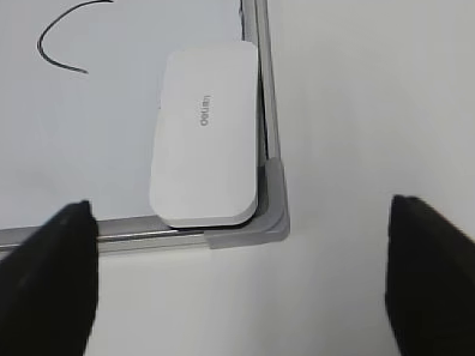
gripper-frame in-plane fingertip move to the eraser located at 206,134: left by 15 mm and down by 74 mm
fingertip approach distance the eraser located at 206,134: 199 mm
